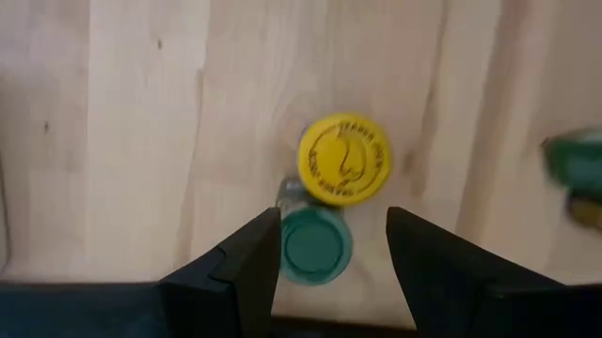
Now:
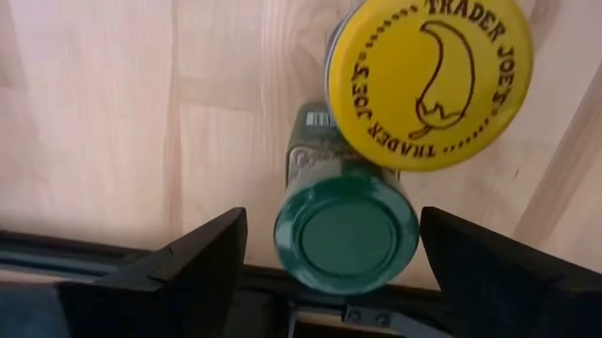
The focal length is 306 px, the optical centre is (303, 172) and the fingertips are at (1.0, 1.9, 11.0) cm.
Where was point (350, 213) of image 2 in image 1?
[312, 228]
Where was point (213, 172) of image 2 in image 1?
[217, 232]
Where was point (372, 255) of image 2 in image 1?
[326, 255]
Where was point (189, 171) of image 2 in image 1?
[197, 232]
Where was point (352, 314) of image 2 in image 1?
out of view
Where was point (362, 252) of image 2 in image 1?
[322, 255]
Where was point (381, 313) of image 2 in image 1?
out of view
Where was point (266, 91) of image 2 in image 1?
[258, 171]
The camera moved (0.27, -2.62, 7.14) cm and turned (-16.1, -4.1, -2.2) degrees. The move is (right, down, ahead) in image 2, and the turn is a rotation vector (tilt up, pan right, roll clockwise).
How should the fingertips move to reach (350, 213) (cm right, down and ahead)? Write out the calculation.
Match in image 1: (312, 228)
Lens distortion: small
Corrected for the turn = (312, 228) rotated by (16.1, 4.1, 2.2) degrees = (333, 142)
Parallax in y = 142 - 213 = -71 px
Pixels from centre = 142 - 172 = -30 px
Depth = (focal length · move down - pixels from centre · move ahead) / parallax = (306 · (-2.62) - (-30) · 7.14) / (-71) = (-801.72 - (-214.2)) / (-71) = -587.52 / (-71) = 8.3 cm
Right of the camera = (x - centre x) · depth / focal length = (350 - 303) · 8.3 / 306 = 1.3 cm
Down from the camera = (y - centre y) · depth / focal length = (213 - 172) · 8.3 / 306 = 1.1 cm
From the fingertips = (right, down, depth) - fingertips = (1.3, 1.1, 8.3) - (1.0, 1.9, 11.0) = (0.3, -0.8, -2.7) cm
Would closing now pinch that exact spot? maybe
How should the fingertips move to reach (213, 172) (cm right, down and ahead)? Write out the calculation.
Match in image 1: (217, 232)
Lens distortion: small
Corrected for the turn = (217, 232) rotated by (16.1, 4.1, 2.2) degrees = (241, 142)
Parallax in y = 142 - 172 = -30 px
Pixels from centre = 142 - 172 = -30 px
Depth = (focal length · move down - pixels from centre · move ahead) / parallax = (306 · (-2.62) - (-30) · 7.14) / (-30) = (-801.72 - (-214.2)) / (-30) = -587.52 / (-30) = 19.6 cm
Right of the camera = (x - centre x) · depth / focal length = (213 - 303) · 19.6 / 306 = -5.8 cm
Down from the camera = (y - centre y) · depth / focal length = (172 - 172) · 19.6 / 306 = 0.0 cm
From the fingertips = (right, down, depth) - fingertips = (-5.8, 0.0, 19.6) - (1.0, 1.9, 11.0) = (-6.8, -1.9, 8.6) cm
Would closing now pinch that exact spot? no
